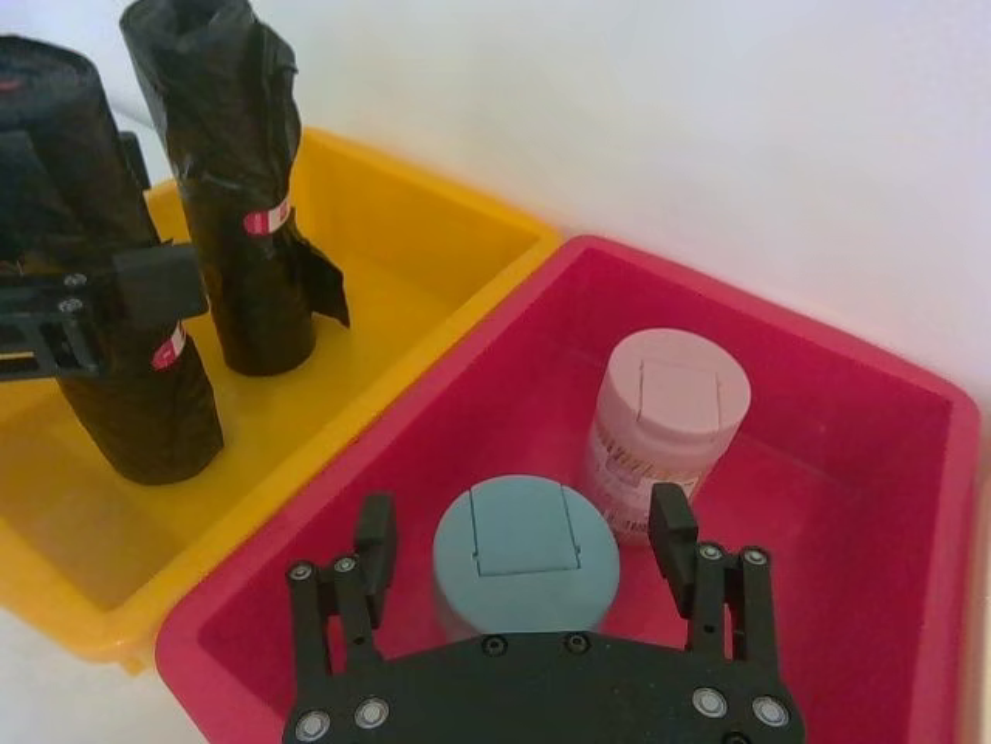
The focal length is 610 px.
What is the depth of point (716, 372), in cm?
21.1
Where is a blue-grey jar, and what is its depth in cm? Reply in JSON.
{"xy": [525, 560], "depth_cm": 15.6}
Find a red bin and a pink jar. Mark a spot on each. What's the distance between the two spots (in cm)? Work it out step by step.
Red bin: at (805, 653), depth: about 22.4 cm
Pink jar: at (669, 409), depth: about 20.0 cm
Difference across the image: about 10.9 cm
Depth difference = 22.4 - 20.0 = 2.4 cm
Straight-line distance = sqrt(difference across the image^2 + depth difference^2) = sqrt(10.9^2 + 2.4^2) = 11.2 cm
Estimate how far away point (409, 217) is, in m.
0.330
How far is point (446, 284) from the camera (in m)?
0.340
